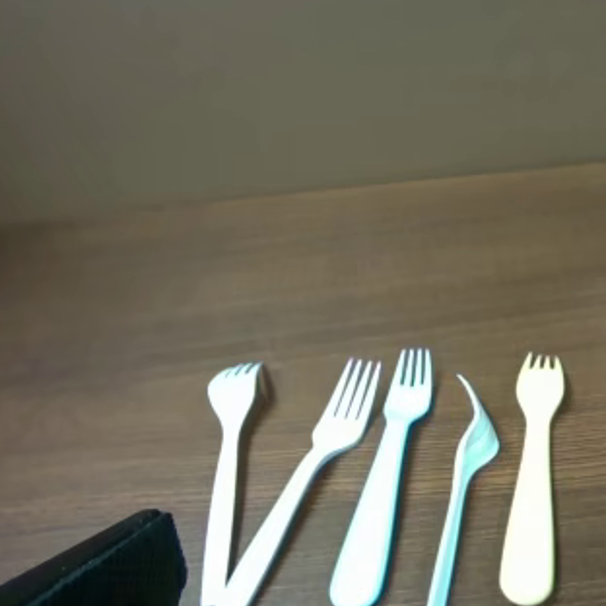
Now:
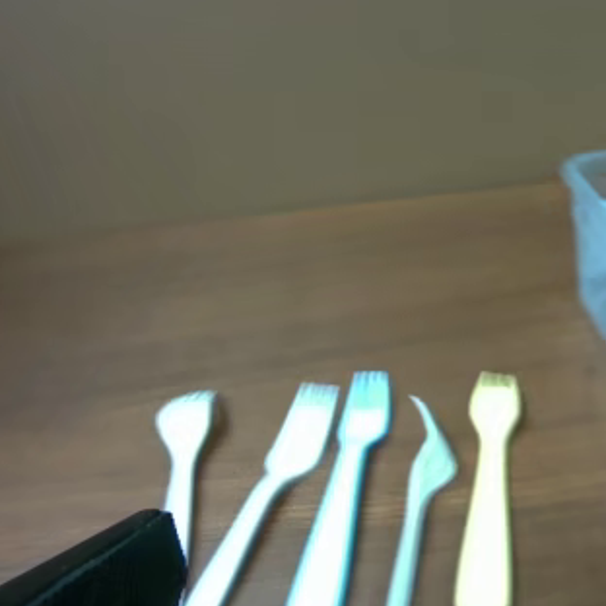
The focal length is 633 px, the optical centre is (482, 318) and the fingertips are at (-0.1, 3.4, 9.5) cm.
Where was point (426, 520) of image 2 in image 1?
[470, 498]
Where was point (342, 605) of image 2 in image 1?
[386, 578]
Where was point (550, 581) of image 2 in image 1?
[595, 564]
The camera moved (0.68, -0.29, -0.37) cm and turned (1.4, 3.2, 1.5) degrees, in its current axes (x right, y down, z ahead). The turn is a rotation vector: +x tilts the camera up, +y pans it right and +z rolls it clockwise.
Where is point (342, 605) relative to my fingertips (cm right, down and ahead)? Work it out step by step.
In image 1: (386, 578)
Lens distortion: small, but the shift is too small to rely on once the turn is undone
Estimated depth ~ 26.8 cm
Right of the camera = (x - centre x) * depth / focal length = (342 - 482) * 26.8 / 633 = -5.9 cm
Down from the camera = (y - centre y) * depth / focal length = (605 - 318) * 26.8 / 633 = 12.2 cm
Offset = (right, down, depth) - fingertips = (-5.9, 12.2, 26.8) - (-0.1, 3.4, 9.5) = (-5.8, 8.8, 17.3) cm
Between the fingers? no
